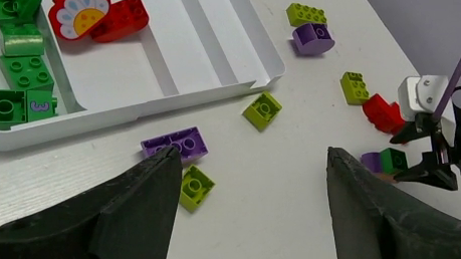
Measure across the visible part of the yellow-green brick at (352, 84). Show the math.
Real span ≈ 5.3 cm
Edge pixels: (348, 72), (360, 105)
Span in the image = sqrt((360 - 348)^2 + (105 - 72)^2) = 35 px
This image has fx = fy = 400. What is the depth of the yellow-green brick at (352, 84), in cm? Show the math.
Distance = focal length * real span / span in the image = 400 * 5.3 / 35 = 60.6 cm
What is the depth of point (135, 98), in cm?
42.0
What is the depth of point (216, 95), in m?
0.462
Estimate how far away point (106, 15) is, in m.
0.395
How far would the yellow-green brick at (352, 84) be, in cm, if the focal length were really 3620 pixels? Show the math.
Distance = focal length * real span / span in the image = 3620 * 5.3 / 35 = 548.2 cm
